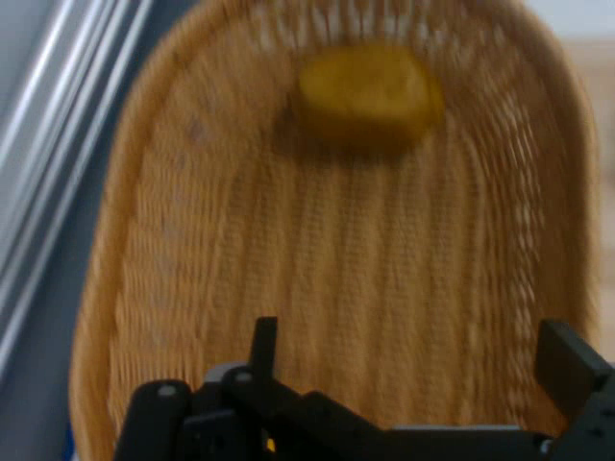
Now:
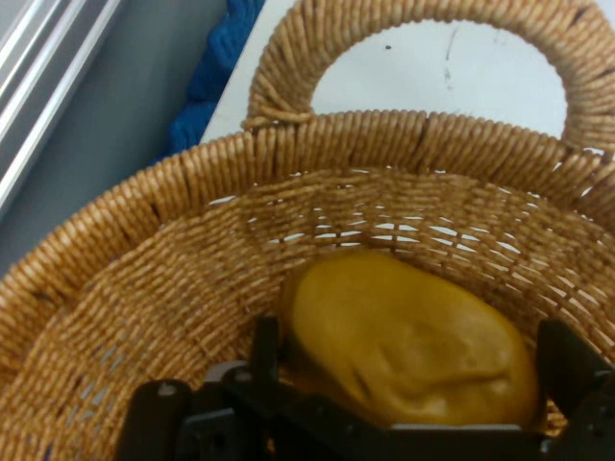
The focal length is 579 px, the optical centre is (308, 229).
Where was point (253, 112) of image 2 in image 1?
out of view
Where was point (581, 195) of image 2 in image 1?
out of view
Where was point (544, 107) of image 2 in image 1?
out of view
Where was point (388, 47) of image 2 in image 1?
out of view
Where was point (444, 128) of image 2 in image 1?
out of view
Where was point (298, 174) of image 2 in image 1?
out of view
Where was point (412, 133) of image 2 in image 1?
out of view
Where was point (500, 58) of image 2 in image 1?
out of view
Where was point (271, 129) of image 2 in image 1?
out of view
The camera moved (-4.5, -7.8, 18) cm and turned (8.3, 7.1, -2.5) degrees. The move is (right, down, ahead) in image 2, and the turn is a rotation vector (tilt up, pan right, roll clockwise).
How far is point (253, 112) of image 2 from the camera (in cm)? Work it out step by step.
Match in image 1: out of view, so can't triangulate
Depth ≈ 17.7 cm
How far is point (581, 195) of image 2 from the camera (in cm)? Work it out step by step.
Match in image 1: out of view, so can't triangulate
Depth ≈ 17.9 cm
